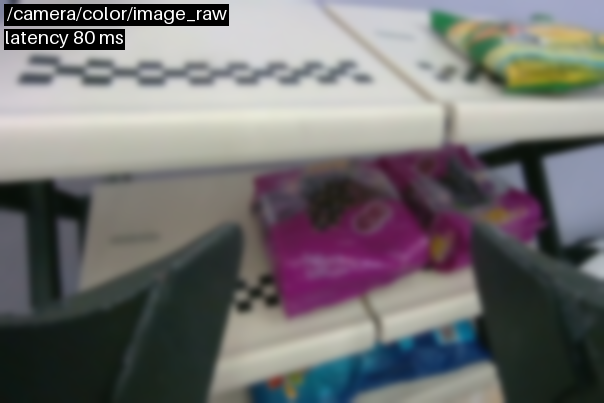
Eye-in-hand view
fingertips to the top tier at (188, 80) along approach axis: 95 millimeters
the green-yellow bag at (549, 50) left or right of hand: right
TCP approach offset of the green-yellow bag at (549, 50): 171 millimeters
